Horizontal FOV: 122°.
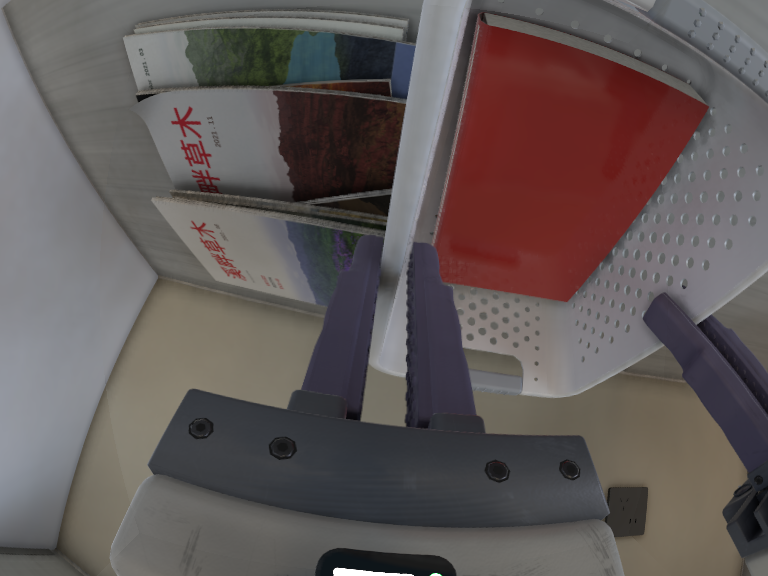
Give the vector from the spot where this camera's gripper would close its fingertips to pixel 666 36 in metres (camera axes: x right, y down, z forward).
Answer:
(0.121, -0.098, -0.069)

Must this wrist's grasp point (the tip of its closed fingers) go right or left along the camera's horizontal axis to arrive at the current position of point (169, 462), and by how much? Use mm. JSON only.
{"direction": "left", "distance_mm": 40}

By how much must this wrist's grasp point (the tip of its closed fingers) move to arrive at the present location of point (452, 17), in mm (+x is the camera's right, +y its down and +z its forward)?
(8, -39, -110)

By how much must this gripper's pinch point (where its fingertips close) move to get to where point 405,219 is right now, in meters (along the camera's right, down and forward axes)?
(0.001, -0.007, -0.054)

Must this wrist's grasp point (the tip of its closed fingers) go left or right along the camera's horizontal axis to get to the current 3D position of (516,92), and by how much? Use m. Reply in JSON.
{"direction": "right", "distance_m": 0.050}

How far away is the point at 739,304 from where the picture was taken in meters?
0.33

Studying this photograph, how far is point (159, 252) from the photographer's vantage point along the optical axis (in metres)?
0.57

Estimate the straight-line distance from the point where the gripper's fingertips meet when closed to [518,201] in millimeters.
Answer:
75

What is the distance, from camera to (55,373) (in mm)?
402

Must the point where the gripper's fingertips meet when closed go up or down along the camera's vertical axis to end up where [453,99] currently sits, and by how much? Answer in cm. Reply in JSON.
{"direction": "up", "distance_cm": 7.8}

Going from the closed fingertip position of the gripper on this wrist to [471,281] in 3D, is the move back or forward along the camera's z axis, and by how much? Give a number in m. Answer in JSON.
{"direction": "forward", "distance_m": 0.084}

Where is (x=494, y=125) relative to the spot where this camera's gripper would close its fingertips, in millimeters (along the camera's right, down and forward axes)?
(44, -57, -22)

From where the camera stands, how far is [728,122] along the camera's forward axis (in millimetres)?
101

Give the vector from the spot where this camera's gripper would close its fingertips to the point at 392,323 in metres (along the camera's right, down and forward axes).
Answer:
(0.000, 0.040, 0.081)

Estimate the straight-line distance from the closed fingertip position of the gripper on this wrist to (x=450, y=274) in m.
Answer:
0.09

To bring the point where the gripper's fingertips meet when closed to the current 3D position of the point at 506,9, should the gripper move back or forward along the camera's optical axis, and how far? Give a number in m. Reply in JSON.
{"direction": "back", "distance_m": 0.052}

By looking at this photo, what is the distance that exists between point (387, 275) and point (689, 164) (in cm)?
16.7

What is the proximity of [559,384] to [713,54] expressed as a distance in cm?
24.2

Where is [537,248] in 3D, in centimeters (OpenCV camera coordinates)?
(9.5, -2.4, 20.9)

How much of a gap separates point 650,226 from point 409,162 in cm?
16.4
